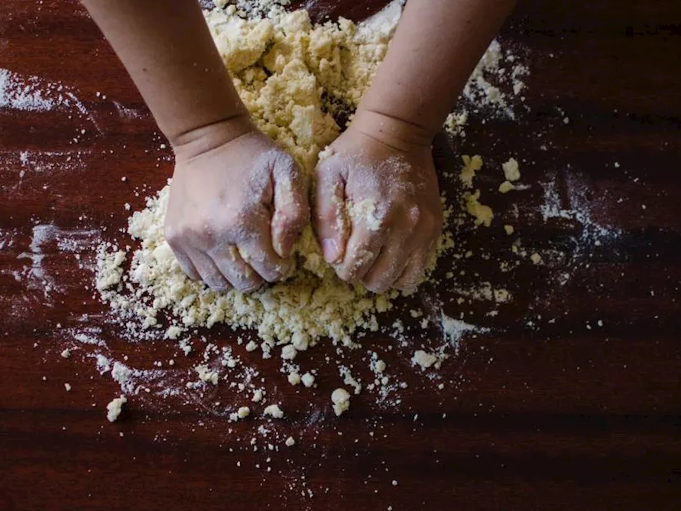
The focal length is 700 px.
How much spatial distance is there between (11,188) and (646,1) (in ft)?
2.35

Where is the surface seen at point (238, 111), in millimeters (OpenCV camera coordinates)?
(-94, -132, 636)

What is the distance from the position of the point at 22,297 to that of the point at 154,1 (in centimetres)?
33

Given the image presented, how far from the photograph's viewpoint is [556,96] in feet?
2.51

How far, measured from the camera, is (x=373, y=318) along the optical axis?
2.30ft

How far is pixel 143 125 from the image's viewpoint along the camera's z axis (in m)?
0.72

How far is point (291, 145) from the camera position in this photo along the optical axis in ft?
2.20

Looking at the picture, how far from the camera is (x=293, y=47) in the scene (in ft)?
2.32

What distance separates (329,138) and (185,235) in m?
0.18

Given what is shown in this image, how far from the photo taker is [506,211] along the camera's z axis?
29.0 inches

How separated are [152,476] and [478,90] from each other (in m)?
0.52

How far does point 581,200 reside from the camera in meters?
0.75

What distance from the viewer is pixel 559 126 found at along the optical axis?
758 millimetres

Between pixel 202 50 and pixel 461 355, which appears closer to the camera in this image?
pixel 202 50

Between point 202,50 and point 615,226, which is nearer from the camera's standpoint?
point 202,50

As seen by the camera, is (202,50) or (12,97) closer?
(202,50)

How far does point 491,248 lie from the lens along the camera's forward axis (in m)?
0.73

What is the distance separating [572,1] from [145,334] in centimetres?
59

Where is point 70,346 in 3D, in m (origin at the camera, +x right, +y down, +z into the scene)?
(-0.27, 0.09, 0.68)

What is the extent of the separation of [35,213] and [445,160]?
0.43 m

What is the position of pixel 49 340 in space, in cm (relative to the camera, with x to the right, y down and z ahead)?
(-29, 8, 68)
